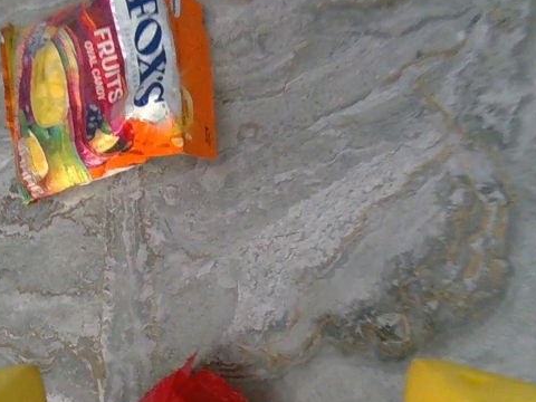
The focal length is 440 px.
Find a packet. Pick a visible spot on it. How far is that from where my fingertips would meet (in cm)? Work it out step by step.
Where the fingertips would meet: pixel (225, 383), depth ≈ 9.3 cm
Packet: pixel (108, 78), depth ≈ 26.1 cm
Forward = object depth - fingertip depth = 26.1 - 9.3 = 16.8 cm
Right of the fingertips ≈ -6.8 cm
Down from the fingertips ≈ -11.9 cm
Total distance = sqrt(forward^2 + right^2 + down^2) = sqrt(16.8^2 + (-6.8)^2 + (-11.9)^2) = 21.7 cm
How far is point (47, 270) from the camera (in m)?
0.305
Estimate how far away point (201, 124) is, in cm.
24.6
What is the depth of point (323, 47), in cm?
25.3
